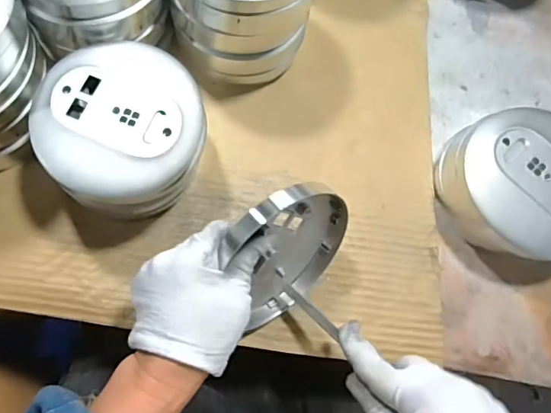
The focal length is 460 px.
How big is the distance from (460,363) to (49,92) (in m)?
0.420

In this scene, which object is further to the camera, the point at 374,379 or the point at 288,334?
the point at 288,334

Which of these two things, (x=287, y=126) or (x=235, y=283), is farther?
(x=287, y=126)

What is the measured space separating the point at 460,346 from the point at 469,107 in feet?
0.799

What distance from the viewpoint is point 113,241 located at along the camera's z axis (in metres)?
0.413

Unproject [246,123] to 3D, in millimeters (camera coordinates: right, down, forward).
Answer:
(-31, -86, 464)

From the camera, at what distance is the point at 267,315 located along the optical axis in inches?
16.49

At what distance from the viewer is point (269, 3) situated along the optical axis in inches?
14.90

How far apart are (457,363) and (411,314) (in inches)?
2.26

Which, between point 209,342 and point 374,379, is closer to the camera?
point 209,342

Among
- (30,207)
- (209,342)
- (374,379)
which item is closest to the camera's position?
(209,342)

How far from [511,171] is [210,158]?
268 mm

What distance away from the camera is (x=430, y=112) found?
50.5 cm

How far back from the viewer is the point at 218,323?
306 millimetres

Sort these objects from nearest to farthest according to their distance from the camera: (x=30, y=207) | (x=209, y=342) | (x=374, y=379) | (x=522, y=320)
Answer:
(x=209, y=342)
(x=374, y=379)
(x=30, y=207)
(x=522, y=320)

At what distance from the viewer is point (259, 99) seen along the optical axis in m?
0.475

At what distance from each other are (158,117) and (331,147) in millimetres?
191

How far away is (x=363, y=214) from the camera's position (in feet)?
1.499

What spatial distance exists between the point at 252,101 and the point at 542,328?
342 mm

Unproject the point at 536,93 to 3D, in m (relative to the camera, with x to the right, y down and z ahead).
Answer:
(0.283, -0.127, 0.534)

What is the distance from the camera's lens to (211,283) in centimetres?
30.5

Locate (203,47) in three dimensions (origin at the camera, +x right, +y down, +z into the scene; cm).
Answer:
(-7.1, -15.5, 42.7)

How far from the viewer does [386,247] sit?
454 mm
